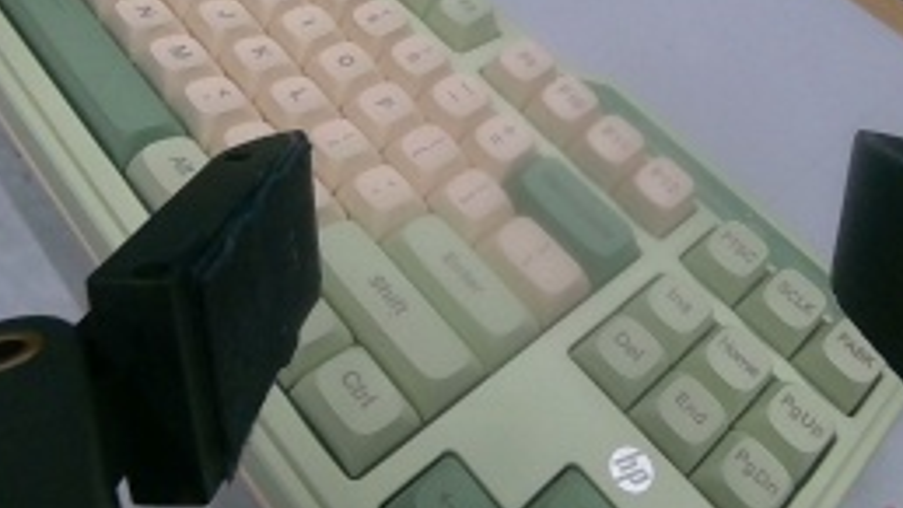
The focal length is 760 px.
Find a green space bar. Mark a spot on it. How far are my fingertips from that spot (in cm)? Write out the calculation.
Where the fingertips would meet: at (576, 201), depth: about 11.2 cm
Green space bar: at (124, 113), depth: about 18.7 cm
Forward = object depth - fingertip depth = 18.7 - 11.2 = 7.5 cm
Right of the fingertips: about -10.6 cm
Down from the fingertips: about -1.7 cm
Distance = sqrt(forward^2 + right^2 + down^2) = sqrt(7.5^2 + (-10.6)^2 + (-1.7)^2) = 13.1 cm
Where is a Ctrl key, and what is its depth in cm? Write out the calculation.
Pixel: (344, 394)
Opposite edges: (321, 364), (387, 451)
Apparent size = sqrt((387 - 321)^2 + (451 - 364)^2) = 109 px
Actual size: about 2.2 cm
Distance from the camera = focal length * actual size / apparent size = 760 * 2.2 / 109 = 15.3 cm
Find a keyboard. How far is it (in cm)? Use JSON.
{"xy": [586, 394], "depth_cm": 17.5}
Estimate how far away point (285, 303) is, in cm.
8.9
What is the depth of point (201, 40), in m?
0.217
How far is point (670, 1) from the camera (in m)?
0.363
